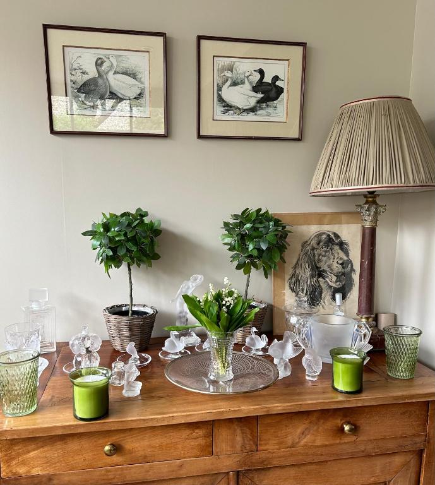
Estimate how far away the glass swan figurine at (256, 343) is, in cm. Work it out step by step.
Endpoints: (254, 327), (254, 355)
True span ≈ 10.0 cm
Span in pixels = 355 − 327 = 28 px
Focal length ≈ 380 px
Depth = focal length × true span ÷ span in pixels = 380 × 10.0 ÷ 28 = 135.7 cm
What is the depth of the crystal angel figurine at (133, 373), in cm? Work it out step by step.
Endpoints: (133, 342), (129, 397)
True span ≈ 15.7 cm
Span in pixels = √((133 − 129)² + (397 − 342)²) = 55 px
Depth = focal length × true span ÷ span in pixels = 380 × 15.7 ÷ 55 = 108.5 cm
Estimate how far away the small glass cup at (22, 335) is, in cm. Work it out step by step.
Endpoints: (4, 337), (40, 337)
True span ≈ 11.8 cm
Span in pixels = 40 − 4 = 36 px
Depth = focal length × true span ÷ span in pixels = 380 × 11.8 ÷ 36 = 124.6 cm
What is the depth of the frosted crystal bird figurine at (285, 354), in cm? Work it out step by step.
Endpoints: (274, 339), (289, 375)
True span ≈ 12.8 cm
Span in pixels = √((289 − 274)² + (375 − 339)²) = 39 px
Depth = focal length × true span ÷ span in pixels = 380 × 12.8 ÷ 39 = 124.7 cm
